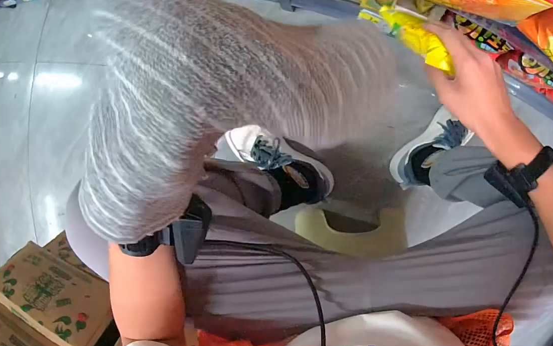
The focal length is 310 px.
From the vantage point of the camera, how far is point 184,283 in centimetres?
35.9

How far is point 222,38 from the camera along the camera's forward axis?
13.3 centimetres

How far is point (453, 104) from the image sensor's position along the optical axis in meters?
0.312

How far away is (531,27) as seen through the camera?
24.1 centimetres

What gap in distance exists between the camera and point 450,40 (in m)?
0.298

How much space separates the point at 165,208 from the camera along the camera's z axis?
7.21 inches

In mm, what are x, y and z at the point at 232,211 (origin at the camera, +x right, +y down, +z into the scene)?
(-62, 52, 430)

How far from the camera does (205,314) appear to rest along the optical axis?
35.5 centimetres

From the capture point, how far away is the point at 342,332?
11.92 inches

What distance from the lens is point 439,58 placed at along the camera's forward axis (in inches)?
12.37

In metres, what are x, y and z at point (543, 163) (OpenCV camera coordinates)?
(0.298, -0.022, 0.254)
